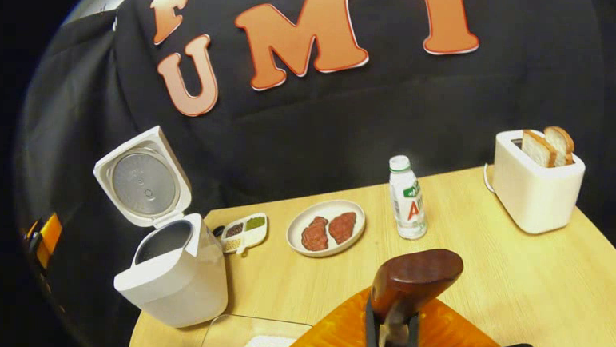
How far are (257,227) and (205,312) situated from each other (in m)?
0.373

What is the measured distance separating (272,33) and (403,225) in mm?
692

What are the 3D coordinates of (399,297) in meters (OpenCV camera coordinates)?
(0.030, 0.053, 0.080)

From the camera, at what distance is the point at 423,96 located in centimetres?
63.1

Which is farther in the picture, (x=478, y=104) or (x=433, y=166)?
(x=433, y=166)

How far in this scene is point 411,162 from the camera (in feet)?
2.471

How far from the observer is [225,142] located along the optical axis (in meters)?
0.926

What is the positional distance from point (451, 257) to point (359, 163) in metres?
0.747

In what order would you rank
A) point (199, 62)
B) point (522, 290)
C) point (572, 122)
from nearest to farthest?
point (522, 290) < point (572, 122) < point (199, 62)

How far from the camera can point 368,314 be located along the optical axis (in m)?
0.100

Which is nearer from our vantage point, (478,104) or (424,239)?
(424,239)

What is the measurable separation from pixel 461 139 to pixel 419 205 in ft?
1.220

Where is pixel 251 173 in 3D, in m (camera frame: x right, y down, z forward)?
(-0.221, -0.002, 0.970)

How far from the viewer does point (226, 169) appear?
0.999m

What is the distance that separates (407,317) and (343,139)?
0.721m

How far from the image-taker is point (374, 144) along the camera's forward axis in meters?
0.758

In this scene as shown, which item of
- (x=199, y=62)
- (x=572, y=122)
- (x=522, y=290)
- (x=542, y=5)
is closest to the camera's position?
(x=522, y=290)

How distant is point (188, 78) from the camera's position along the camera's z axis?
817 millimetres

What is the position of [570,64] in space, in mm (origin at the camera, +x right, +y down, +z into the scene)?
(743, -402, 385)

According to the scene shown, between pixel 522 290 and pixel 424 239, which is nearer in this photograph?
pixel 522 290

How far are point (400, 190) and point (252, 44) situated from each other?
2.140 ft

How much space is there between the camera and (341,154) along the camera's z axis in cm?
81.3

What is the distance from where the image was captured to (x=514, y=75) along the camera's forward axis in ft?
1.630
